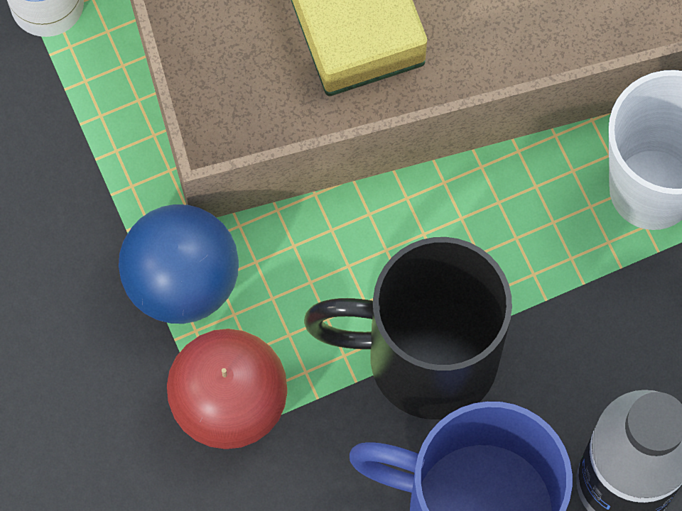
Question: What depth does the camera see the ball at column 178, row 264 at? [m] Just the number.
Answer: 1.32

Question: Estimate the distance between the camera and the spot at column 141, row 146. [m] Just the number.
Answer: 1.41

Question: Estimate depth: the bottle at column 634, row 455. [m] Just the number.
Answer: 1.23

